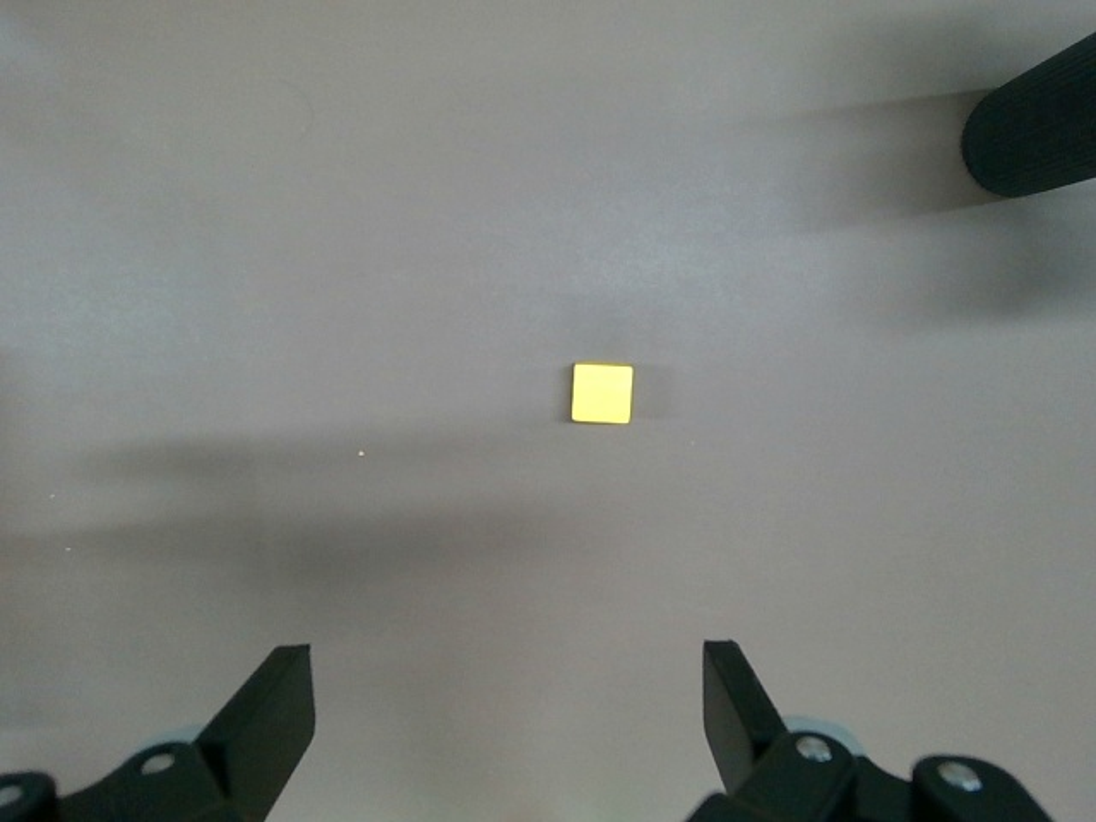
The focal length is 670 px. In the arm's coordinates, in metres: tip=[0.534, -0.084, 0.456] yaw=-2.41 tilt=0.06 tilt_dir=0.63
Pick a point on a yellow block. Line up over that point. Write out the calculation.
Yellow block: at (603, 384)
Spot straight below the gripper: (563, 423)
Offset right in the picture ~ 0.035 m
Offset up in the picture ~ 0.039 m
Picture right, in the arm's axes = (cos(yaw), sin(yaw)) = (cos(-2.41), sin(-2.41)) = (-0.744, -0.668)
Picture up, in the arm's axes = (-sin(yaw), cos(yaw)) = (0.668, -0.744)
Move = offset right * picture right + offset up * picture up = 0.035 * (-0.744, -0.668) + 0.039 * (0.668, -0.744) = (0.000, -0.052) m
Goal = tip + move = (0.534, -0.084) + (0.000, -0.052) = (0.534, -0.136) m
Length of the move = sqrt(0.000**2 + (-0.052)**2) = 0.052 m
Lined up before moving (within 0.02 m)? 0.052 >= 0.02, so no
